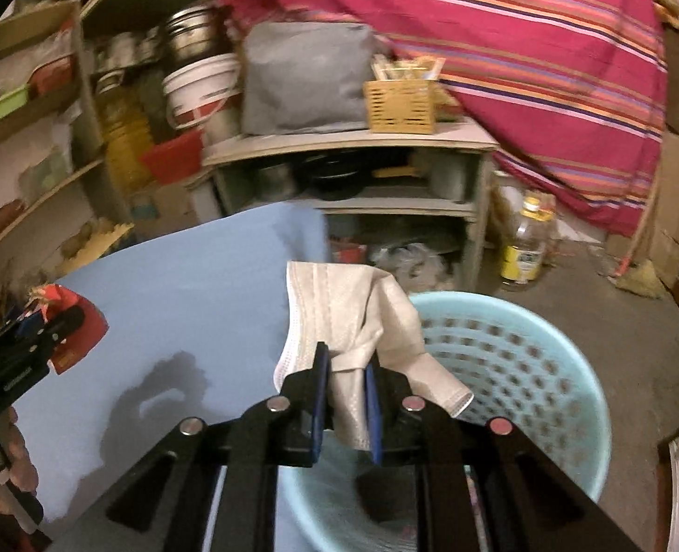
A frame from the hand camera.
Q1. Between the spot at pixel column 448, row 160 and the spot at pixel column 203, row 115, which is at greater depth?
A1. I'd go with the spot at pixel column 203, row 115.

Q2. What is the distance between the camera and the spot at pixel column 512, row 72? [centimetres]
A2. The spot at pixel column 512, row 72 sits about 61.8 centimetres away.

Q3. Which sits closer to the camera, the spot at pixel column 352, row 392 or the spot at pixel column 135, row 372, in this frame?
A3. The spot at pixel column 352, row 392 is the nearer one.

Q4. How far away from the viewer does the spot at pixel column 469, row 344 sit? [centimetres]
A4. Close to 26.8 centimetres.

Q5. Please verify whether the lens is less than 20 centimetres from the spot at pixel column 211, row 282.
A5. no

